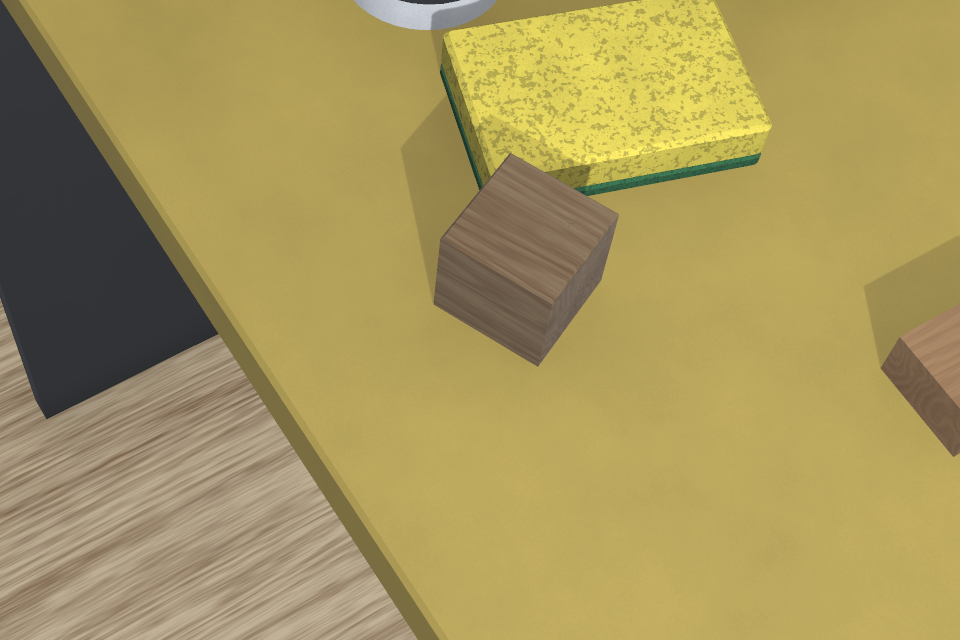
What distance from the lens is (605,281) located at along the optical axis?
0.57 metres

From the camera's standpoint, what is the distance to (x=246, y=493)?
1.24 m

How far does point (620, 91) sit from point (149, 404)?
77.3cm

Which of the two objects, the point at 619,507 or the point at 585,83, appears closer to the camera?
the point at 619,507

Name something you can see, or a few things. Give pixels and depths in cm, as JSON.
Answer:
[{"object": "cube", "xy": [523, 258], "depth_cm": 52.3}]

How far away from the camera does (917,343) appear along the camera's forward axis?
0.54 m

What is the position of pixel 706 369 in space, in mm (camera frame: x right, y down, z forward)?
(80, 17, 558)

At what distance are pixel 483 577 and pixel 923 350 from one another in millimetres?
170

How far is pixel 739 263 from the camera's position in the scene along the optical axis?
0.58 metres

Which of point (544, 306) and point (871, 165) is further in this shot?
point (871, 165)

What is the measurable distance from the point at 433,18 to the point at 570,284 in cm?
15.1

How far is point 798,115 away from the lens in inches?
24.40

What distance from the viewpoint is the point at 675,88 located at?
0.59 m

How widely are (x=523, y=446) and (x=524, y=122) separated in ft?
0.40

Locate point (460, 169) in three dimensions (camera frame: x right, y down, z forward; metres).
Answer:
(-0.007, -0.056, 0.594)

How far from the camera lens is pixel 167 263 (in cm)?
118.6

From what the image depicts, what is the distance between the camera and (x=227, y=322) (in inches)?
22.02
